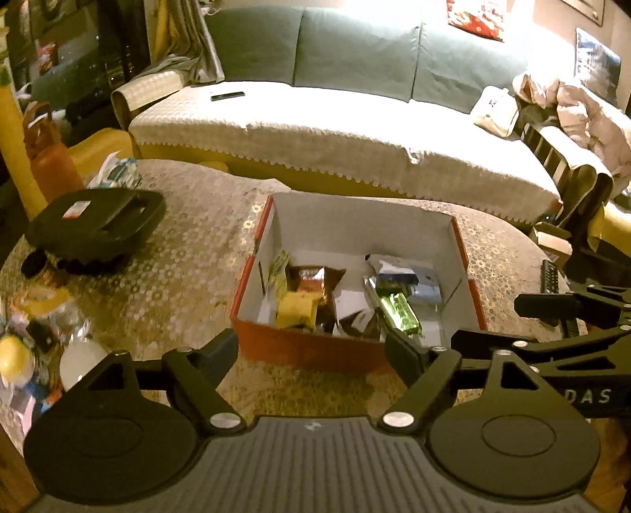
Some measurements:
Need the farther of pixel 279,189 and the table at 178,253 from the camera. Pixel 279,189, by depth.
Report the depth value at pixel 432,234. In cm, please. The camera is 42.2 centimetres from pixel 432,234.
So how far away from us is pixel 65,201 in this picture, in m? Around 0.388 metres.
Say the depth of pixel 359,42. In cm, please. Approximately 116.1 centimetres.
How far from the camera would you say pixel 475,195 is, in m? Its depth is about 0.954 metres.
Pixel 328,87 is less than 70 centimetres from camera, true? no
